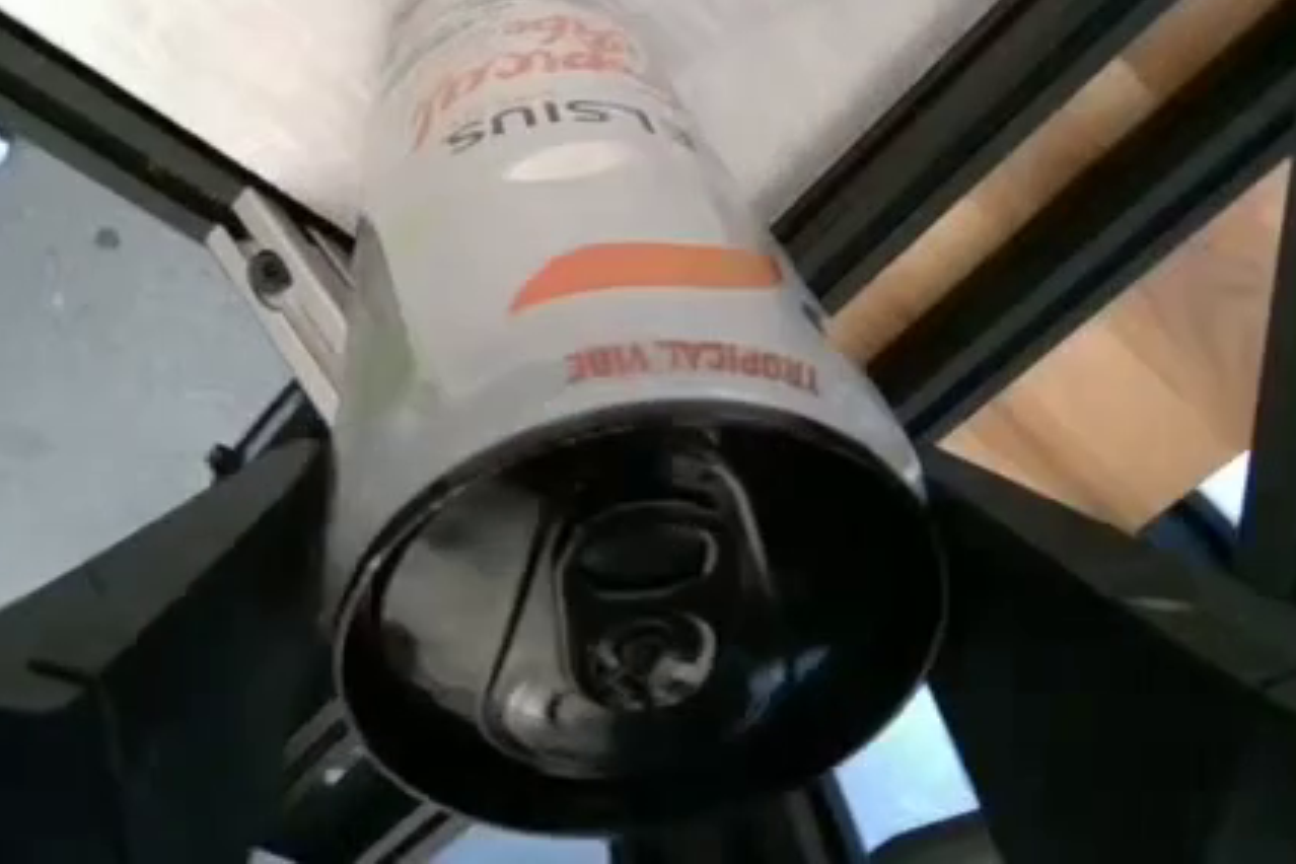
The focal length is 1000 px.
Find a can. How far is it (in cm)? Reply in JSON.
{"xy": [637, 579], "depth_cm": 9.5}
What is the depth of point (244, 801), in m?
0.077
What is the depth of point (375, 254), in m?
0.124
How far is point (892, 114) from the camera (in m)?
0.238
